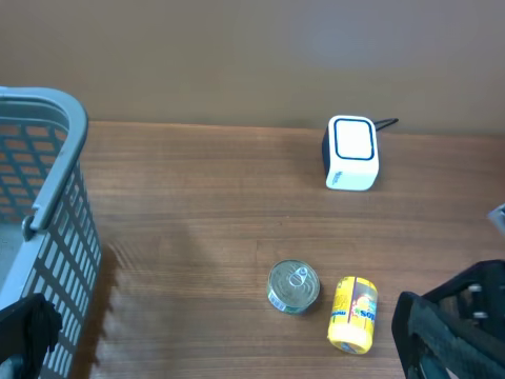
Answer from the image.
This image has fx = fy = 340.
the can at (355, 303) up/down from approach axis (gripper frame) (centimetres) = 27.1 down
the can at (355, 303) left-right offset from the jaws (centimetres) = 18.0 right
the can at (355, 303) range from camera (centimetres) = 46.5
